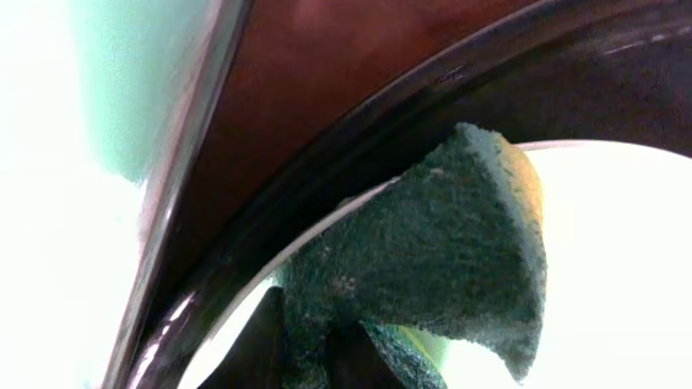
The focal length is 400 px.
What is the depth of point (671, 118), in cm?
9.9
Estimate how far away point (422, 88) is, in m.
0.090
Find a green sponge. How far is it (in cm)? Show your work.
Location: (428, 264)
Endpoints: (290, 258), (543, 249)
Span in pixels = √((543 − 290)² + (258 − 249)²) = 253 px
True span ≈ 5.5 cm
Distance from the camera = focal length × true span / span in pixels = 400 × 5.5 / 253 = 8.7 cm
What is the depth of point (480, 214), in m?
0.083
